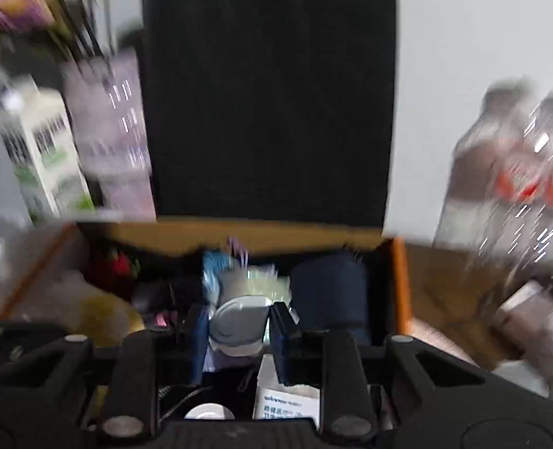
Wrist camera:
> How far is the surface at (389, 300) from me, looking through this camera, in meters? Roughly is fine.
0.27
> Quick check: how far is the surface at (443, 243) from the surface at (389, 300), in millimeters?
234
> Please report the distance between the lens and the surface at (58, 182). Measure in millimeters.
432
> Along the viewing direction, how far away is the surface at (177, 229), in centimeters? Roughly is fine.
34
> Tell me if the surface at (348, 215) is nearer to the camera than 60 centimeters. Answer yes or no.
yes
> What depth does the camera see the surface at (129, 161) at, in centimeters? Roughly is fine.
42
